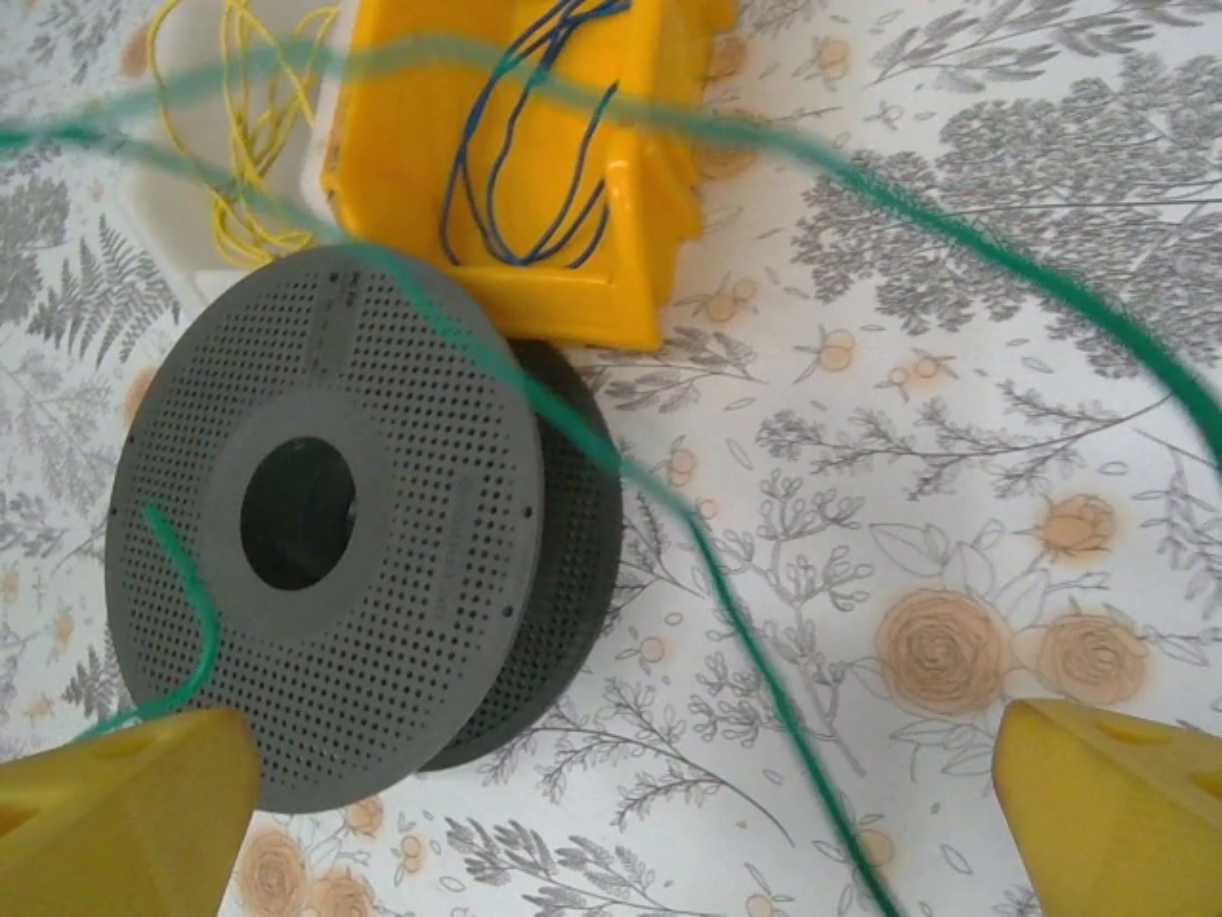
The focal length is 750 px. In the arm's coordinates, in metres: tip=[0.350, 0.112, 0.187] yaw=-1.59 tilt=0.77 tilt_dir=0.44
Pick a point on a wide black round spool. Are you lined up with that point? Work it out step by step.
Wide black round spool: at (396, 535)
Spot straight below the gripper: (823, 672)
Error right in the image ≈ -0.123 m
Error up in the image ≈ 0.046 m
Image right, in the arm's axes = (cos(yaw), sin(yaw)) = (cos(-1.59), sin(-1.59)) = (-0.019, -1.000)
Image up, in the arm's axes = (-sin(yaw), cos(yaw)) = (1.000, -0.019)
Move = error right * image right + error up * image up = -0.123 * (-0.019, -1.000) + 0.046 * (1.000, -0.019) = (0.048, 0.122) m
Target = tip + move = (0.350, 0.112) + (0.048, 0.122) = (0.398, 0.234) m
Distance to move = sqrt(0.048^2 + 0.122^2) = 0.131 m
Lined up (within 0.02 m)? 0.131 >= 0.02, so no
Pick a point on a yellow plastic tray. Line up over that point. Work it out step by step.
Yellow plastic tray: at (396, 132)
Spot straight below the gripper: (823, 672)
Error right in the image ≈ -0.136 m
Error up in the image ≈ 0.202 m
Image right, in the arm's axes = (cos(yaw), sin(yaw)) = (cos(-1.59), sin(-1.59)) = (-0.019, -1.000)
Image up, in the arm's axes = (-sin(yaw), cos(yaw)) = (1.000, -0.019)
Move = error right * image right + error up * image up = -0.136 * (-0.019, -1.000) + 0.202 * (1.000, -0.019) = (0.205, 0.132) m
Target = tip + move = (0.350, 0.112) + (0.205, 0.132) = (0.555, 0.244) m
Distance to move = sqrt(0.205^2 + 0.132^2) = 0.244 m
Lined up before the move (within 0.02 m)? 0.244 >= 0.02, so no
